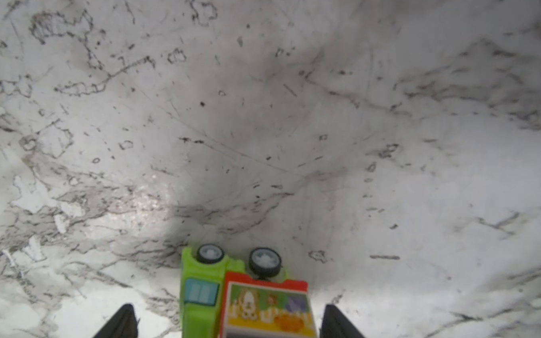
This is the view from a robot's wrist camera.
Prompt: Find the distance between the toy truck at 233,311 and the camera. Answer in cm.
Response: 8.3

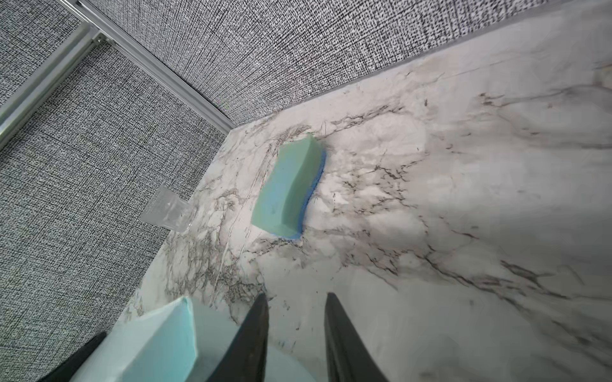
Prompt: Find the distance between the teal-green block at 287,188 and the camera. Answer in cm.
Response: 22.9

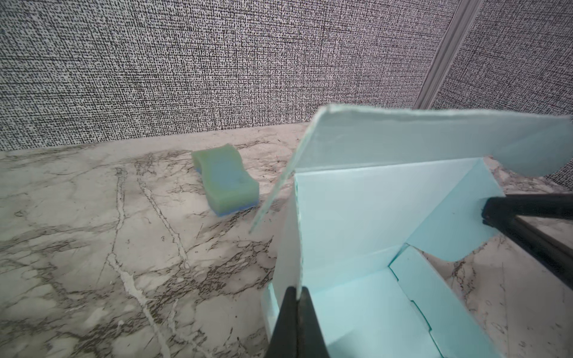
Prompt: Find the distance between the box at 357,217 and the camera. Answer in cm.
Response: 13.1

